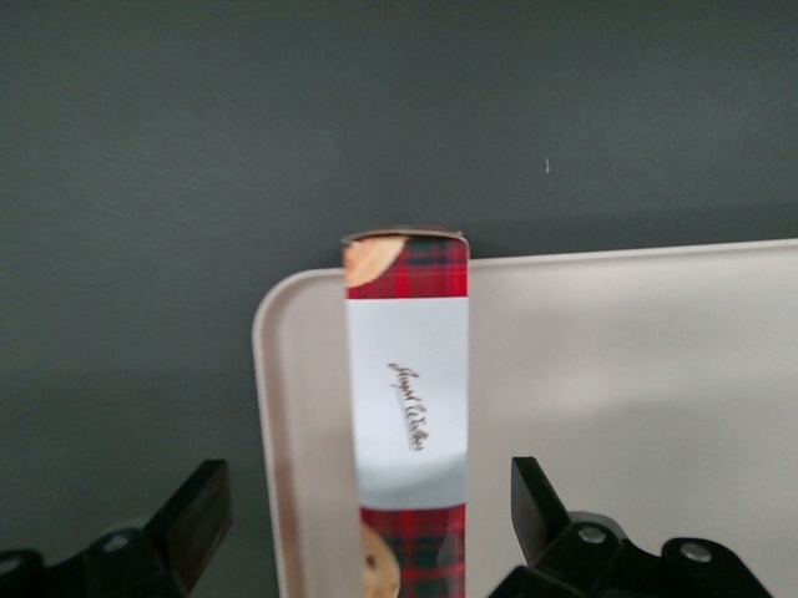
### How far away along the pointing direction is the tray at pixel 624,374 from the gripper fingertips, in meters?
0.076 meters more.

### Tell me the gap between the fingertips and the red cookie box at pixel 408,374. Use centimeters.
Close to 4.1 centimeters.

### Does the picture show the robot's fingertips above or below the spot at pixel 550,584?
The robot's fingertips appear above the spot at pixel 550,584 in the picture.

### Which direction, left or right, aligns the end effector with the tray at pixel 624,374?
Right, judging by the image.

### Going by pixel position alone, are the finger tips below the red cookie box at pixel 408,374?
Yes.

